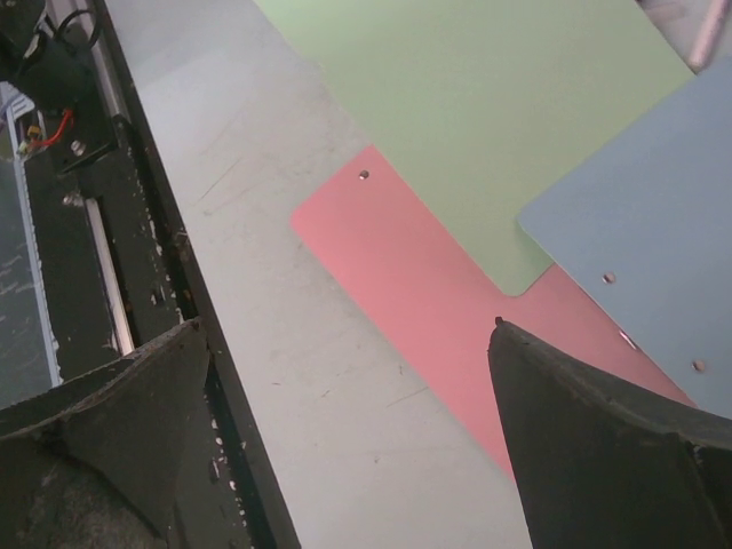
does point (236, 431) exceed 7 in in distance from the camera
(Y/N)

Y

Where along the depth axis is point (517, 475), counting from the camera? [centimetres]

12

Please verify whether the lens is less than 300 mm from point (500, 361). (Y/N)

Y

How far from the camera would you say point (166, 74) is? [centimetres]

51

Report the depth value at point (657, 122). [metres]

0.37

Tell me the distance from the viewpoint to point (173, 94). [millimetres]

494

